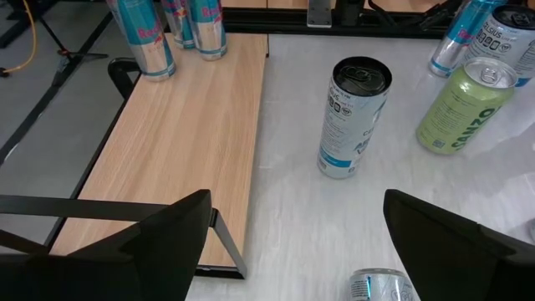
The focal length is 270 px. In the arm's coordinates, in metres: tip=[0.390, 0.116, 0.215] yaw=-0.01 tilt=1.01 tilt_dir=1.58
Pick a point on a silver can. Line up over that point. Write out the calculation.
Silver can: at (379, 284)
Where the gripper would land: (285, 299)
Offset right in the picture ≈ 0.083 m
Offset up in the picture ≈ 0.002 m
Picture right, in the arm's axes = (cos(yaw), sin(yaw)) = (cos(-0.01), sin(-0.01)) = (1.000, -0.010)
Picture up, in the arm's axes = (-sin(yaw), cos(yaw)) = (0.010, 1.000)
Move = offset right * picture right + offset up * picture up = 0.083 * (1.000, -0.010) + 0.002 * (0.010, 1.000) = (0.083, 0.001) m
Goal = tip + move = (0.390, 0.116) + (0.083, 0.001) = (0.473, 0.117) m
Length of the move = sqrt(0.083^2 + 0.001^2) = 0.083 m
Already lined up (within 0.02 m)? 0.083 >= 0.02, so no
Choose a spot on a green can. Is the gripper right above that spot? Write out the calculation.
Green can: at (478, 90)
Where the gripper would land: (285, 299)
Offset right in the picture ≈ 0.217 m
Offset up in the picture ≈ 0.183 m
Picture right, in the arm's axes = (cos(yaw), sin(yaw)) = (cos(-0.01), sin(-0.01)) = (1.000, -0.010)
Picture up, in the arm's axes = (-sin(yaw), cos(yaw)) = (0.010, 1.000)
Move = offset right * picture right + offset up * picture up = 0.217 * (1.000, -0.010) + 0.183 * (0.010, 1.000) = (0.219, 0.181) m
Goal = tip + move = (0.390, 0.116) + (0.219, 0.181) = (0.609, 0.297) m
Length of the move = sqrt(0.219^2 + 0.181^2) = 0.284 m
Lined up (within 0.02 m)? 0.284 >= 0.02, so no
